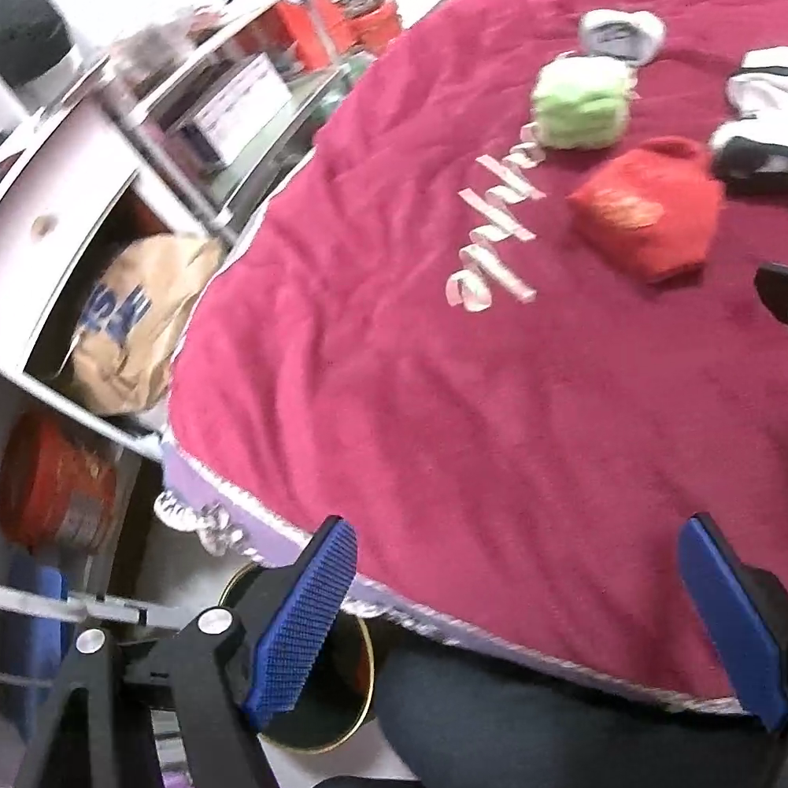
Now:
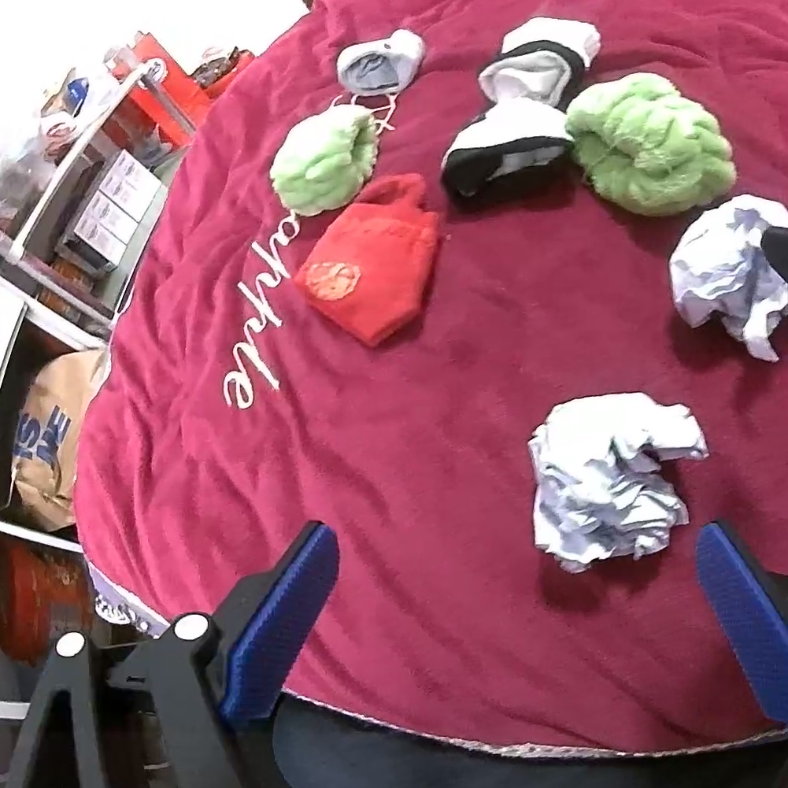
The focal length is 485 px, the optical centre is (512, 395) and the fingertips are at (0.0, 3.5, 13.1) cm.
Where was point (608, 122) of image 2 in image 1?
out of view
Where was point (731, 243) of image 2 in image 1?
out of view
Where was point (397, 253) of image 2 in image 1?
[695, 204]
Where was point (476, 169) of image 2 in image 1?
[749, 159]
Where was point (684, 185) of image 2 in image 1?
out of view
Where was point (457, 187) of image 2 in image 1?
[730, 168]
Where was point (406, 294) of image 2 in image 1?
[701, 243]
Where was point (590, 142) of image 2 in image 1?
out of view
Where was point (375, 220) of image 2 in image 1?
[666, 168]
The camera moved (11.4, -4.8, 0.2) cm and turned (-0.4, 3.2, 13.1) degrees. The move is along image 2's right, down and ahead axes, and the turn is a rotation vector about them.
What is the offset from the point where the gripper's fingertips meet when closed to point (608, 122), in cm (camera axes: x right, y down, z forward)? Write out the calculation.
Same point in image 1: out of view, so can't triangulate
Estimated depth ≈ 20.8 cm
Right of the camera ≈ 4.7 cm
Down from the camera ≈ -13.4 cm
Offset = (right, down, depth) - fingertips = (4.7, -13.4, 20.8) - (0.0, 3.5, 13.1) = (4.7, -16.9, 7.7) cm
Between the fingers? no
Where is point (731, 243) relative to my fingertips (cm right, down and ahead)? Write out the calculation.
Same point in image 1: out of view, so can't triangulate
Estimated depth ≈ 17.2 cm
Right of the camera ≈ 8.7 cm
Down from the camera ≈ -6.0 cm
Offset = (right, down, depth) - fingertips = (8.7, -6.0, 17.2) - (0.0, 3.5, 13.1) = (8.7, -9.5, 4.1) cm
Between the fingers? no
